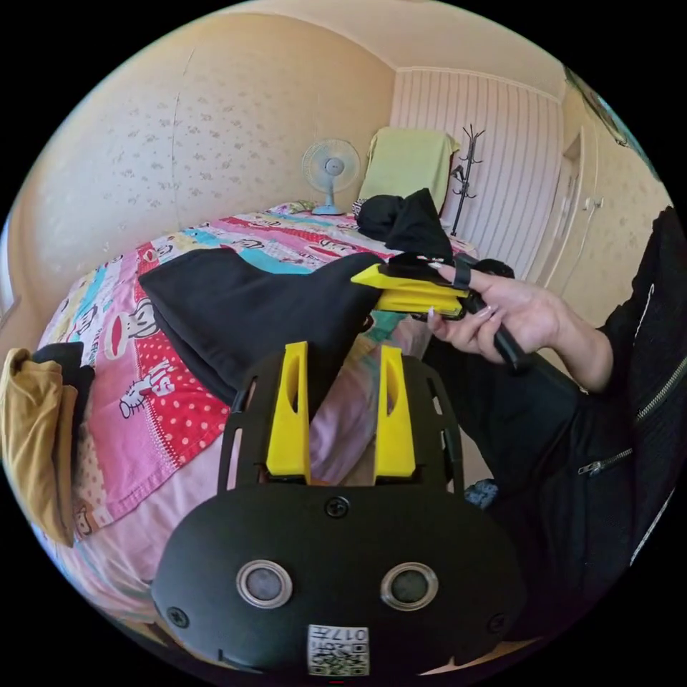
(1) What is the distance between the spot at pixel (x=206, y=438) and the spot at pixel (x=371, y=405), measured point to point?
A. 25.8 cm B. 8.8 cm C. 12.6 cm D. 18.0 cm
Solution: A
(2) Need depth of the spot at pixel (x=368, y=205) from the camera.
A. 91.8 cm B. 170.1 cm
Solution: A
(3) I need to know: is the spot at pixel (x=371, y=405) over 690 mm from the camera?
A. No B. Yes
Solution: A
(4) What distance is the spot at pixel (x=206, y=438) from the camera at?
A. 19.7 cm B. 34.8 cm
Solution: A
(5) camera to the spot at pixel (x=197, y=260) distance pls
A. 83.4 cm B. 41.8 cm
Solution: B
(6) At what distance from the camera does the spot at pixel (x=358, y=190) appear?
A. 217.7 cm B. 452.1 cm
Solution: A
